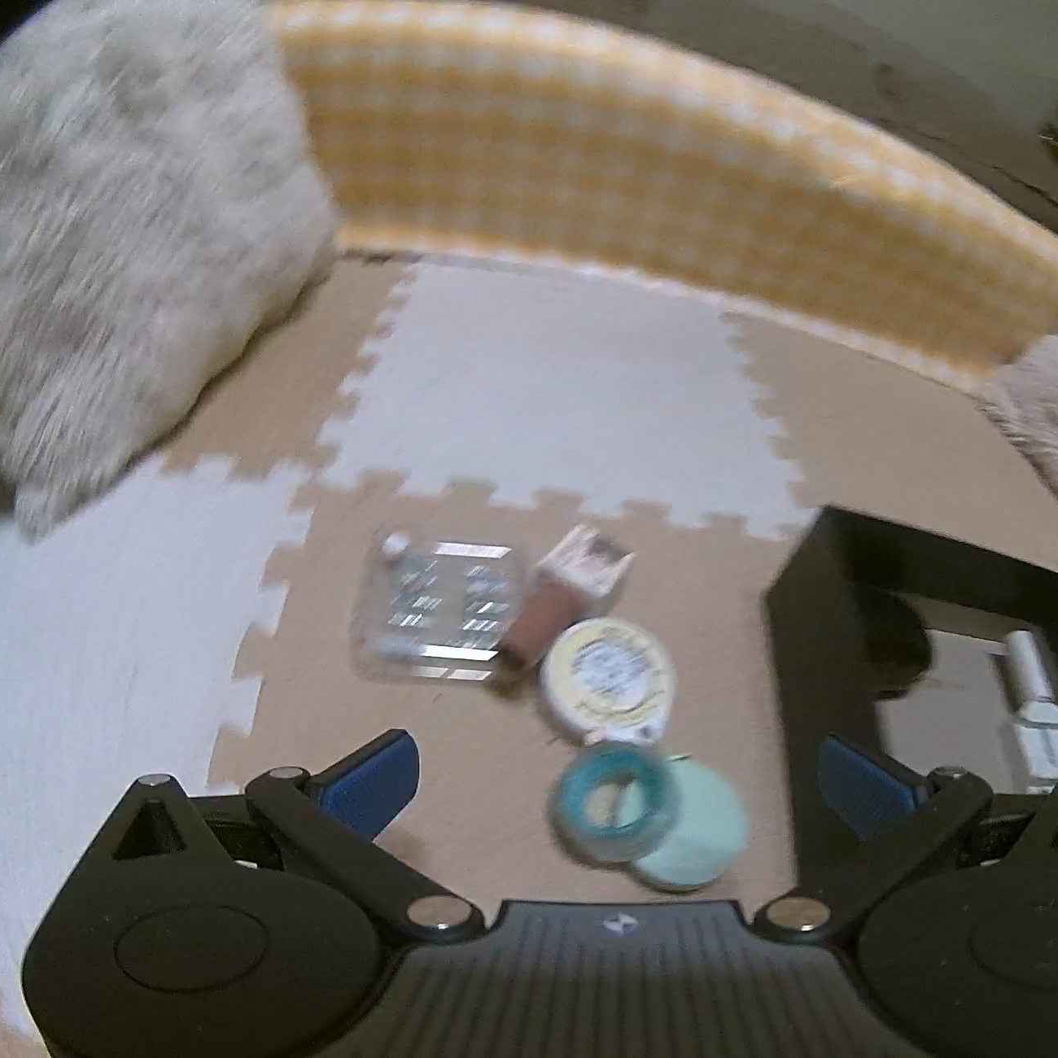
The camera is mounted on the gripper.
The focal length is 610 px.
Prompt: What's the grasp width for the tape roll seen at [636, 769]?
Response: 41 mm

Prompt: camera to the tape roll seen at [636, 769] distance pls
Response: 209 mm

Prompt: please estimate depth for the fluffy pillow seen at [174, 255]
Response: 216 mm

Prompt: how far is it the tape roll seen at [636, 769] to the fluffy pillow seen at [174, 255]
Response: 338 mm

